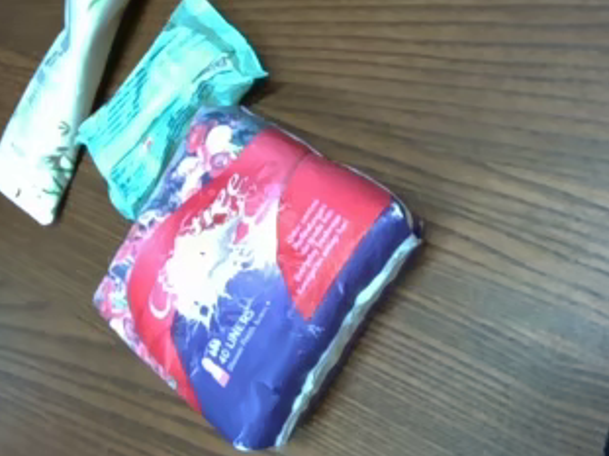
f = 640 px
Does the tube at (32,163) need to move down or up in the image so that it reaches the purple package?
down
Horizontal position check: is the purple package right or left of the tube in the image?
right
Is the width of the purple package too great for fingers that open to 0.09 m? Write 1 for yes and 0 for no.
1
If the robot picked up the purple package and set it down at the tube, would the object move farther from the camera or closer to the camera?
farther
